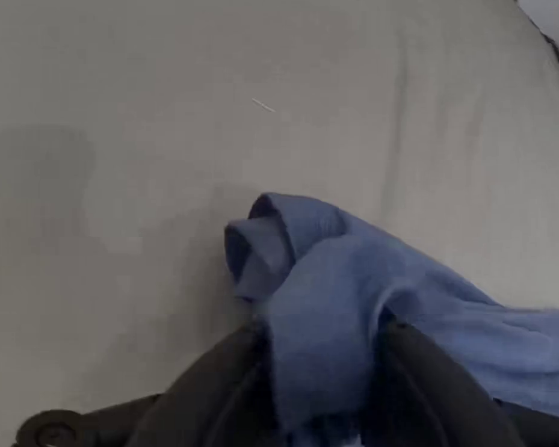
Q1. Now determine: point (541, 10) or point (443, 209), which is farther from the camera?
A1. point (541, 10)

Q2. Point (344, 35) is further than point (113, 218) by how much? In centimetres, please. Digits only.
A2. 9.9

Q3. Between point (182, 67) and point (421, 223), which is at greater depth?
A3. point (421, 223)

